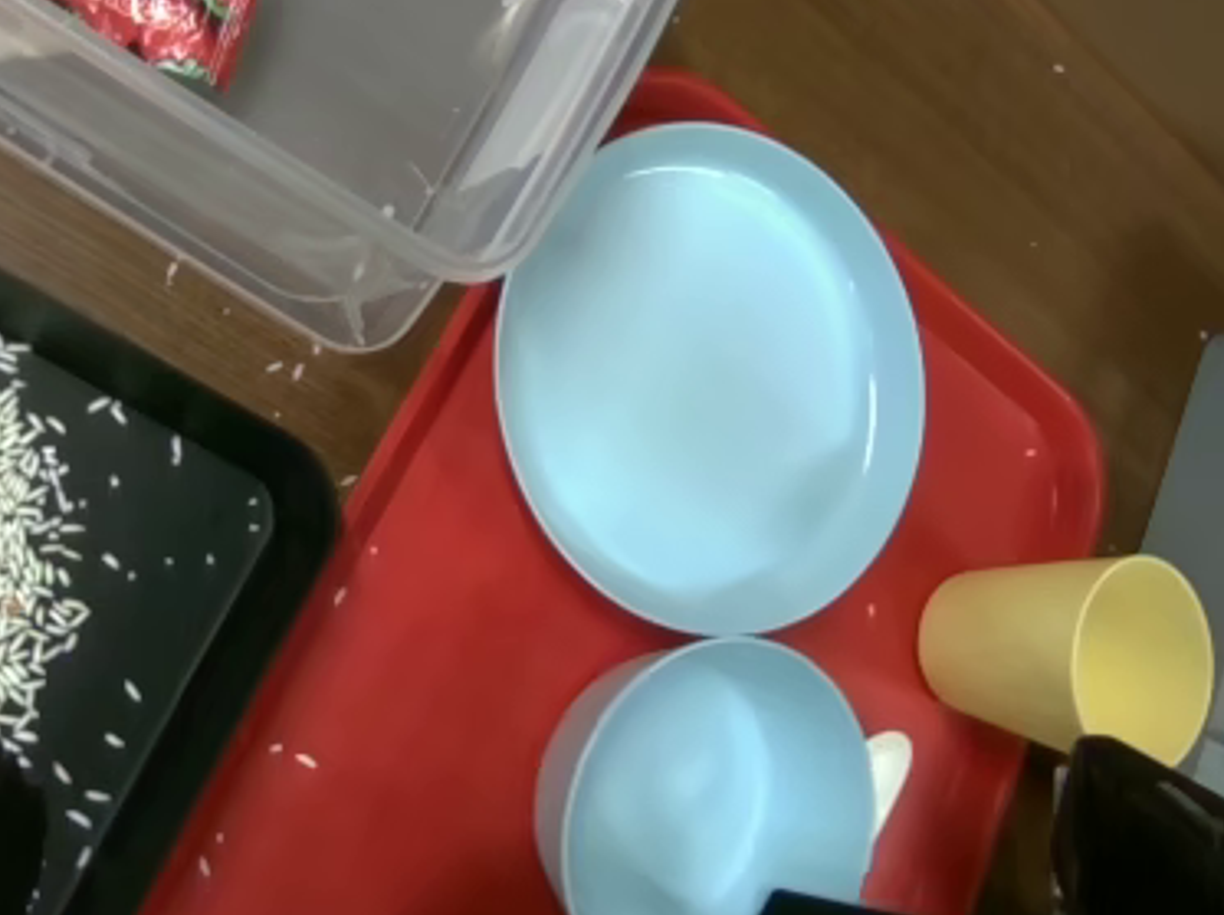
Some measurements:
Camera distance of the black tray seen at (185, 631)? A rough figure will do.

Around 31 cm.

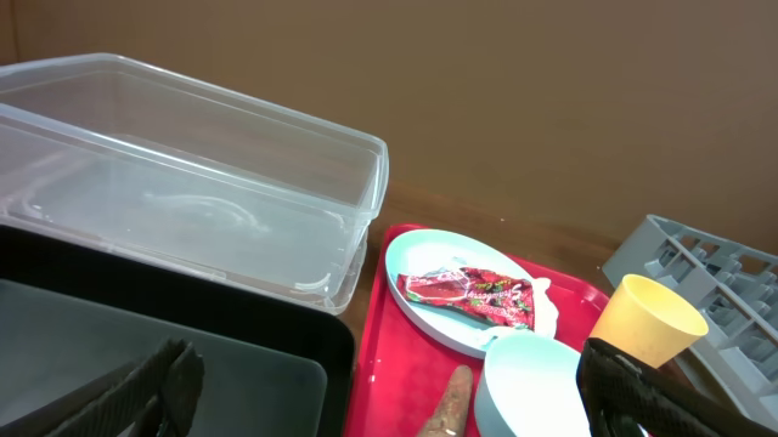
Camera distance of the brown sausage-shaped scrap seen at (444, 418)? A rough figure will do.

Around 26 cm.

